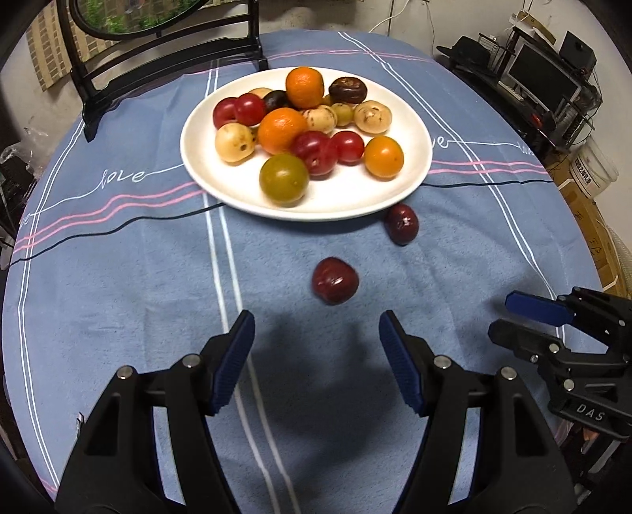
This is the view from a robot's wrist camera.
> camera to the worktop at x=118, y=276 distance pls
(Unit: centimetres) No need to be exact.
Depth: 16 centimetres.
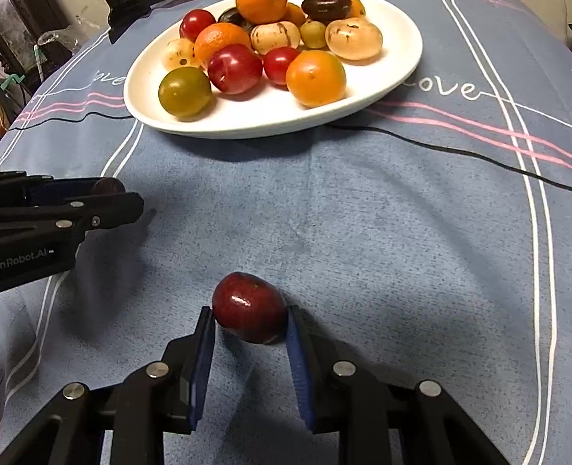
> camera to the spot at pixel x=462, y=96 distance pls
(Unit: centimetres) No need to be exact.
Depth: 17 centimetres.
